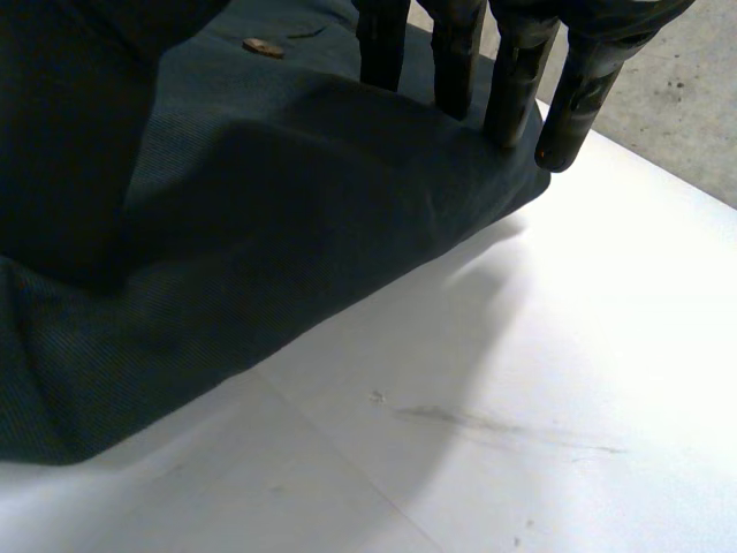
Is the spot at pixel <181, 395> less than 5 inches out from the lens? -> Yes
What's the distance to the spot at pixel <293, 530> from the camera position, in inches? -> About 3.9 inches
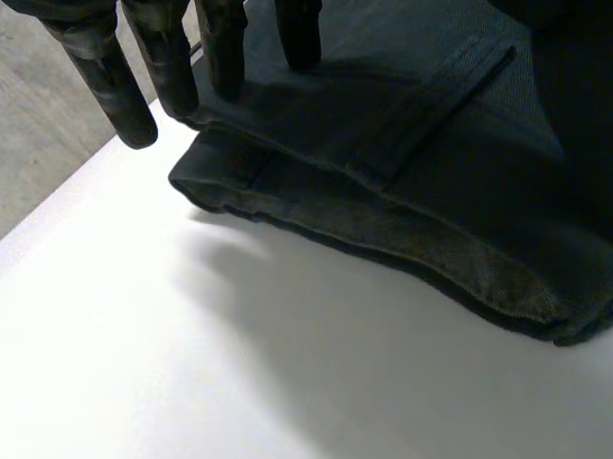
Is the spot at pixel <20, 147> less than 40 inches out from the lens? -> Yes
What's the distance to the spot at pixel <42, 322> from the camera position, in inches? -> About 9.6 inches
